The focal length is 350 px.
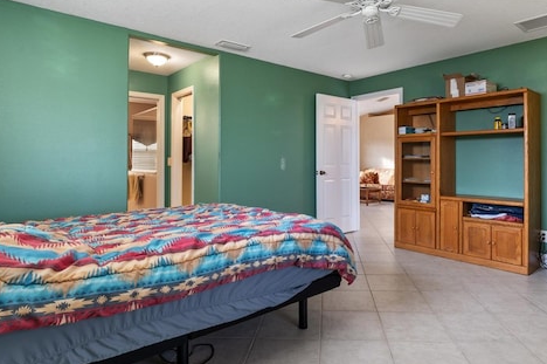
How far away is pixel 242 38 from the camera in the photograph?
391 cm

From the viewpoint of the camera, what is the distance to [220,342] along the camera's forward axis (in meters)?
2.22

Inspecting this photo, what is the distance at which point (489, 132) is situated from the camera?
3653mm

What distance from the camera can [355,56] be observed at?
4.40 metres

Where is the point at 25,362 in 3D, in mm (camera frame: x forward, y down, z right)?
(1273, 611, -832)

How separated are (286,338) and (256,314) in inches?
18.4

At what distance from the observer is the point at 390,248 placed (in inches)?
174

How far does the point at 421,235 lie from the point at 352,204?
4.96ft

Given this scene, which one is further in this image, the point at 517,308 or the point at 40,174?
the point at 40,174

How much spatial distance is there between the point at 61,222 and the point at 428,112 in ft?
13.9

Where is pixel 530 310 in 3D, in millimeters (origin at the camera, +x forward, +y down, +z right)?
(2418, 975, 1946)

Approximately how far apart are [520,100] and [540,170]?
80cm

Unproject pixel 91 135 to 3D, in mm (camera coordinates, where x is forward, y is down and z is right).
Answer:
(3598, -453, -1738)

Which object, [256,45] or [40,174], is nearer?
[40,174]

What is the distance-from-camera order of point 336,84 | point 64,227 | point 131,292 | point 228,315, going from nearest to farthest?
point 131,292, point 228,315, point 64,227, point 336,84

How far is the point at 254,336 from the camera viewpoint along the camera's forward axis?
7.47ft

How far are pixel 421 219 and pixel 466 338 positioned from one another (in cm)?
230

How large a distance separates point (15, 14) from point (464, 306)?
14.7ft

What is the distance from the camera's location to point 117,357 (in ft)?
4.92

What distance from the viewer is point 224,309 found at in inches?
68.1

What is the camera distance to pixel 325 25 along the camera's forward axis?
110 inches

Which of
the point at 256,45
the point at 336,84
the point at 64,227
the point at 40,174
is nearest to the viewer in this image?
the point at 64,227

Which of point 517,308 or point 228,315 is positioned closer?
point 228,315
